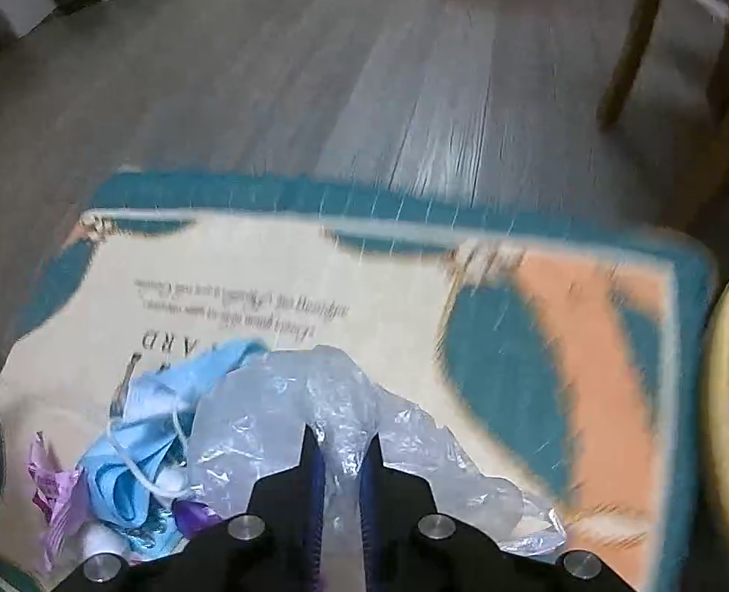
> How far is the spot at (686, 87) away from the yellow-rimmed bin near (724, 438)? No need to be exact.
33 inches
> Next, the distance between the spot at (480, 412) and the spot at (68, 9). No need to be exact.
104 inches
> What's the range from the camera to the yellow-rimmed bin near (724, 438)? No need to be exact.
7 inches
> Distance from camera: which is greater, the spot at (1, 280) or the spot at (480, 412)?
the spot at (1, 280)
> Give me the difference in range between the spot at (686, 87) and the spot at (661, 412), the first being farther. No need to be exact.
19 inches
